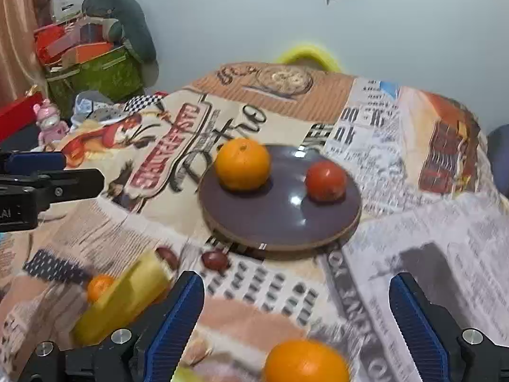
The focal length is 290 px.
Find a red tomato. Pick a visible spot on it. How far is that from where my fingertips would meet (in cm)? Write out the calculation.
Where the fingertips would meet: at (297, 284), depth: about 12.9 cm
Red tomato: at (325, 178), depth: about 33.4 cm
Forward = object depth - fingertip depth = 33.4 - 12.9 = 20.5 cm
Right of the fingertips: about 3.4 cm
Down from the fingertips: about -6.4 cm
Distance = sqrt(forward^2 + right^2 + down^2) = sqrt(20.5^2 + 3.4^2 + (-6.4)^2) = 21.7 cm
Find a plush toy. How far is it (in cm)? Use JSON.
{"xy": [54, 129], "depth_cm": 72.2}
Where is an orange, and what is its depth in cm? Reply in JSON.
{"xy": [304, 374], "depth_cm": 16.9}
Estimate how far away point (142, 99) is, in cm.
88.8
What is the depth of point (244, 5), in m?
1.16
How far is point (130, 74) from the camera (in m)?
1.36
